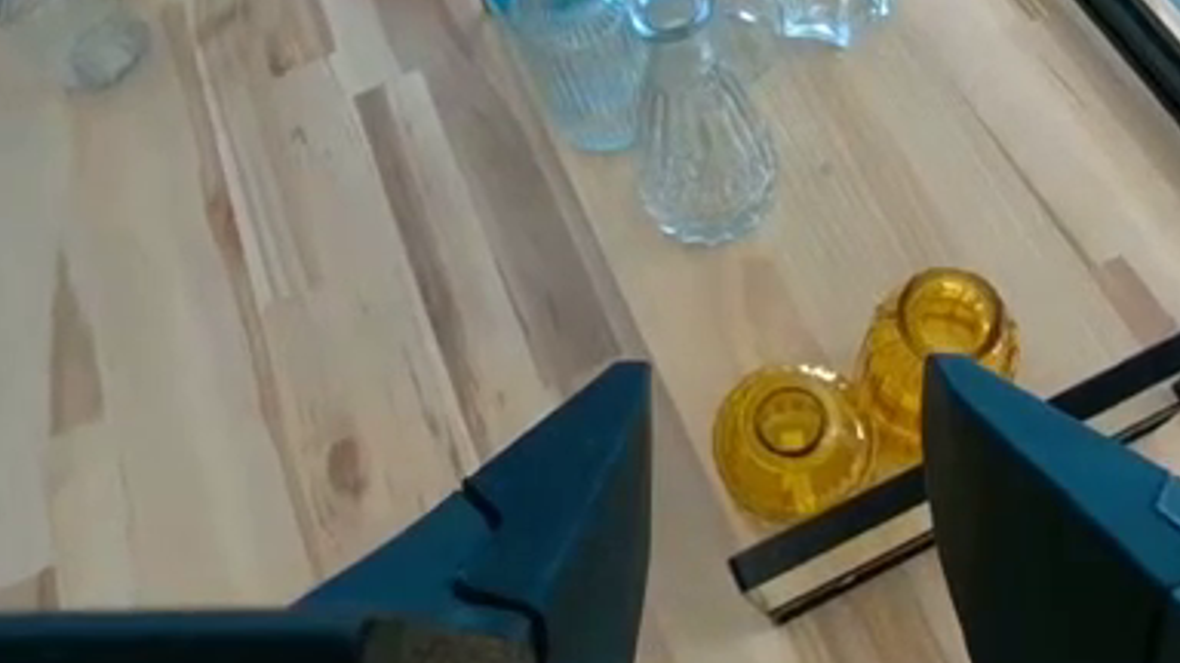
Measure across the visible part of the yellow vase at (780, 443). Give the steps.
True size: about 5.3 cm
Opposite edges: (720, 474), (852, 408)
Size in pixels = sqrt((852 - 720)^2 + (474 - 408)^2) = 148 px
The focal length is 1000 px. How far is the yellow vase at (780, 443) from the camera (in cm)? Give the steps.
Depth = focal length * true size / size in pixels = 1000 * 5.3 / 148 = 35.8 cm
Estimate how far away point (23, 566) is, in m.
0.506
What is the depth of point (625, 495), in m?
0.082
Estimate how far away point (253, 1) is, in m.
0.658
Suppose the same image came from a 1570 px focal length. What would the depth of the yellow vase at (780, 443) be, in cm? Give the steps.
Depth = focal length * true size / size in pixels = 1570 * 5.3 / 148 = 56.2 cm
